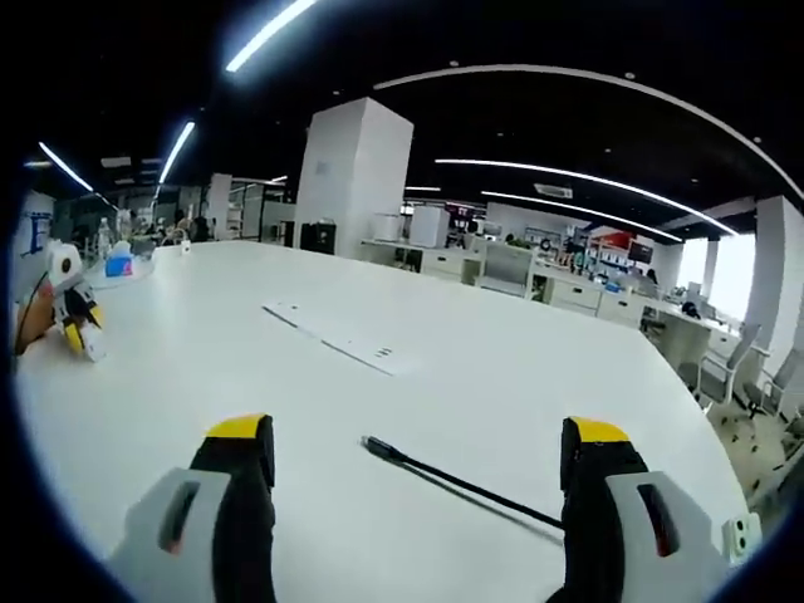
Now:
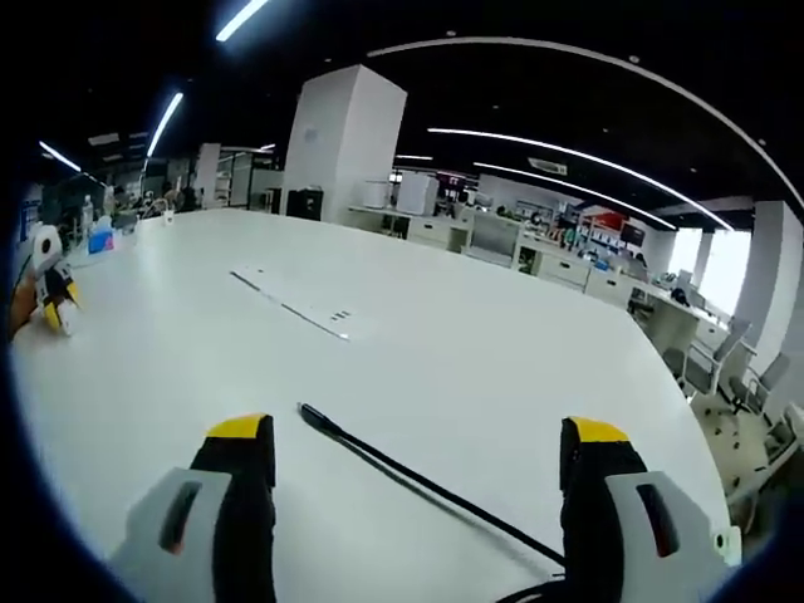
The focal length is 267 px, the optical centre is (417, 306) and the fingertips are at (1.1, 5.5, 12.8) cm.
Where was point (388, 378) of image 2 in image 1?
[437, 409]
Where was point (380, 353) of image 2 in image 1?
[425, 387]
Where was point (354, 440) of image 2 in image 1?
[420, 465]
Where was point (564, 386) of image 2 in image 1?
[585, 404]
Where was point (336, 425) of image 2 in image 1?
[402, 454]
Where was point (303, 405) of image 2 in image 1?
[369, 438]
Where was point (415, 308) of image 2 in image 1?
[448, 343]
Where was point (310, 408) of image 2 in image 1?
[377, 441]
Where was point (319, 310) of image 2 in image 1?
[361, 347]
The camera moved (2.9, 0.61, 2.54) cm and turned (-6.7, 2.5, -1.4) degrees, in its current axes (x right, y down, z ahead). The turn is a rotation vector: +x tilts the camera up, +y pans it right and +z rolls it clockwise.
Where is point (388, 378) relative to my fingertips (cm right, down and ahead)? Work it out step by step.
In image 1: (437, 409)
Lens distortion: small
Corrected for the turn = (437, 409) rotated by (6.7, -2.5, 1.4) degrees = (423, 375)
Shift in x = 423 - 388 = 35 px
Pixels from centre = 423 - 417 = 6 px
Depth = (focal length * move right - pixels from centre * move ahead) / shift = (267 * 2.9 - 6 * 2.54) / 35 = (774.3 - 15.24) / 35 = 759.06 / 35 = 21.7 cm
Right of the camera: about -2.4 cm
Down from the camera: about 6.1 cm
From the fingertips = (right, down, depth) - fingertips = (-2.4, 6.1, 21.7) - (1.1, 5.5, 12.8) = (-3.5, 0.6, 8.9) cm
If I closed now, would that point be between the fingertips? no
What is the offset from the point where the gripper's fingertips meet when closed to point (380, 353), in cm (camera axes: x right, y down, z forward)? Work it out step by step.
In image 1: (425, 387)
Lens distortion: small
Corrected for the turn = (425, 387) rotated by (6.7, -2.5, 1.4) degrees = (412, 354)
Shift in x = 412 - 380 = 32 px
Pixels from centre = 412 - 417 = -5 px
Depth = (focal length * move right - pixels from centre * move ahead) / shift = (267 * 2.9 - (-5) * 2.54) / 32 = (774.3 - (-12.7)) / 32 = 787 / 32 = 24.6 cm
Right of the camera = (x - centre x) * depth / focal length = (380 - 417) * 24.6 / 267 = -3.4 cm
Down from the camera = (y - centre y) * depth / focal length = (353 - 306) * 24.6 / 267 = 4.3 cm
From the fingertips = (right, down, depth) - fingertips = (-3.4, 4.3, 24.6) - (1.1, 5.5, 12.8) = (-4.5, -1.2, 11.8) cm
If I closed now, would that point be between the fingertips? no
